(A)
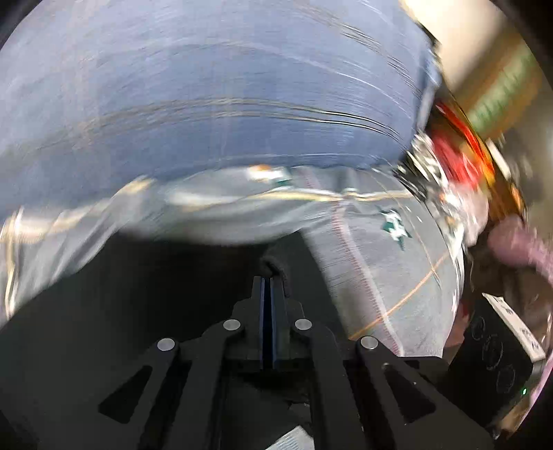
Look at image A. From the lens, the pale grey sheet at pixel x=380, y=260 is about 28.6 cm away.
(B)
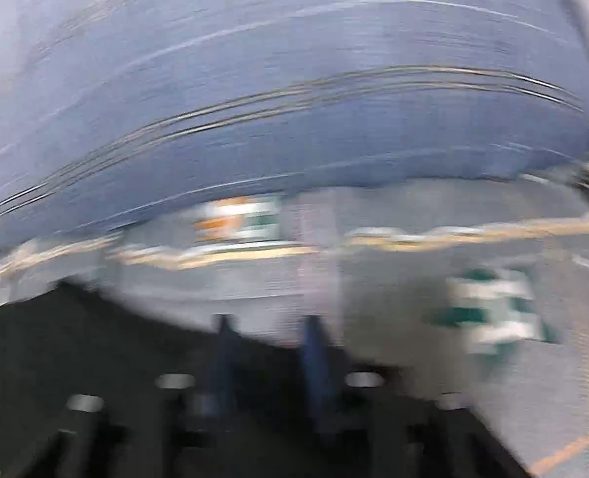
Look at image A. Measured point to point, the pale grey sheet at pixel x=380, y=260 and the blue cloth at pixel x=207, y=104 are 30.4 cm apart.
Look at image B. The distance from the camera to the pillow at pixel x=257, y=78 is 24.2 cm.
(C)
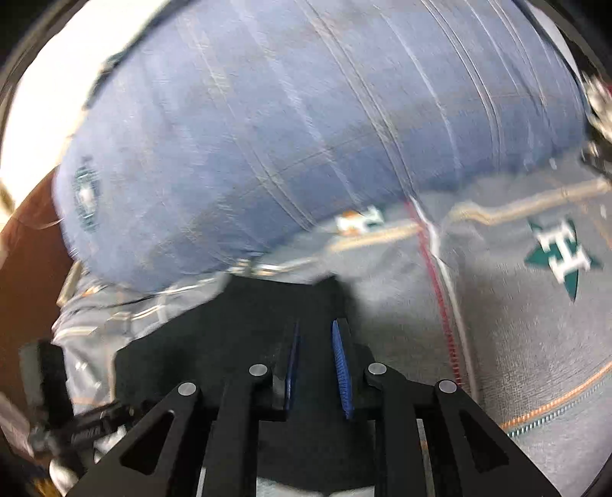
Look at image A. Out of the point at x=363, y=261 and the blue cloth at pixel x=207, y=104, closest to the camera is the blue cloth at pixel x=207, y=104.
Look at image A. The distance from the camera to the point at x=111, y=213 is 18.3 cm.
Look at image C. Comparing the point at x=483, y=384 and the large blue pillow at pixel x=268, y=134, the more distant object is the large blue pillow at pixel x=268, y=134.
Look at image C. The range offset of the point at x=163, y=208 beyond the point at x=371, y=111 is 9.2 cm.
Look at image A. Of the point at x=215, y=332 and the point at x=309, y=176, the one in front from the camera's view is the point at x=215, y=332.
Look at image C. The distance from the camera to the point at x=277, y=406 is 6.6 cm.
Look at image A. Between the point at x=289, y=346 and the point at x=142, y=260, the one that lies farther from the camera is the point at x=142, y=260.
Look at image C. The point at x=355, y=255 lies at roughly 23.2 cm from the camera.
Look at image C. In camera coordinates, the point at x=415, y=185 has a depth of 27.5 cm.
